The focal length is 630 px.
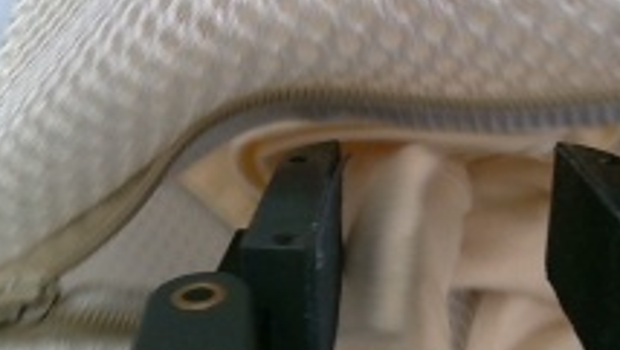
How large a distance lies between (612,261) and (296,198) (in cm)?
4.4

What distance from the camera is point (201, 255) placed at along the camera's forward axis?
0.413 feet

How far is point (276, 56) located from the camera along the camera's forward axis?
95 millimetres

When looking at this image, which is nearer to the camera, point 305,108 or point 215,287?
point 215,287

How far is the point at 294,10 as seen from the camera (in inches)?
4.17

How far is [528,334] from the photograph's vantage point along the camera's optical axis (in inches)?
5.34

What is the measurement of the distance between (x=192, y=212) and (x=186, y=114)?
0.107 ft

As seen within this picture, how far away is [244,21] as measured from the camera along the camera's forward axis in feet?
0.353

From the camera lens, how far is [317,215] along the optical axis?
0.086 metres

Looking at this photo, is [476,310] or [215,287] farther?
[476,310]

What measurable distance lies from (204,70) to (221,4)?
0.013 m

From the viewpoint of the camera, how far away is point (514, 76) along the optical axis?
0.089m

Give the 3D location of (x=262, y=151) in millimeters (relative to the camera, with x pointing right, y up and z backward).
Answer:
(-8, 4, -114)

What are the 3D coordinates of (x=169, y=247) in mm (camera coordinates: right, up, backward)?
(-26, -14, -123)

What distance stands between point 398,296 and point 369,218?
16mm

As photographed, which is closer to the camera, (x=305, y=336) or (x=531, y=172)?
(x=305, y=336)

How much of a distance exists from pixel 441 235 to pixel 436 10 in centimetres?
4.8

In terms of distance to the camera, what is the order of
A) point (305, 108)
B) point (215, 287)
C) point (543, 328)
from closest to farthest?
point (215, 287)
point (305, 108)
point (543, 328)

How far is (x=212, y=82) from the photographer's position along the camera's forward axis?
9.8 centimetres

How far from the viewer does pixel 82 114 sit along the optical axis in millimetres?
95

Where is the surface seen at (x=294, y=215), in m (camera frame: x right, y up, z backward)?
(-0.002, -0.005, -0.086)

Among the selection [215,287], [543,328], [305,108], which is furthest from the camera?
[543,328]

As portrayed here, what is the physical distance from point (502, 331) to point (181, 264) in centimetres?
7.0
